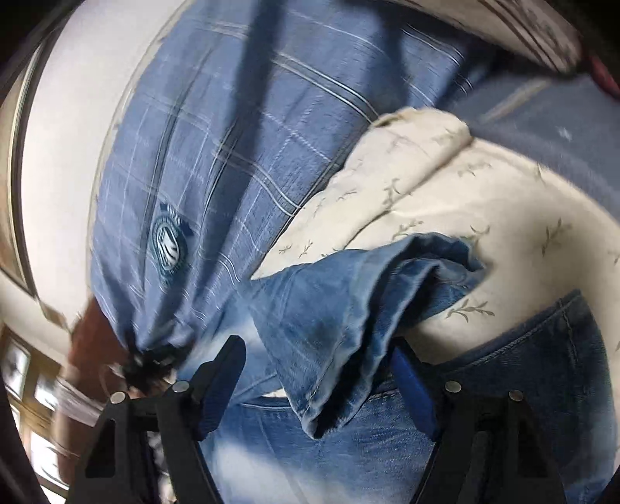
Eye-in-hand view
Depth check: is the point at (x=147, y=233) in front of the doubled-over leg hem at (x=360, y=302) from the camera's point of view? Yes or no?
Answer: No
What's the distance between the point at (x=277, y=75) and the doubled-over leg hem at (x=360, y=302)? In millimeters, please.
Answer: It comes to 305 millimeters.
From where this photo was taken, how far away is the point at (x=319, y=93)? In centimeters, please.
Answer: Estimated at 23 centimeters.
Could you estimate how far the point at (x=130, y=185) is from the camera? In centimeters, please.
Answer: About 34 centimeters from the camera.
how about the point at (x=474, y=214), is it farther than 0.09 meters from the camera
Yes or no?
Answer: Yes
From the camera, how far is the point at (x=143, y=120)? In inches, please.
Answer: Approximately 11 inches.
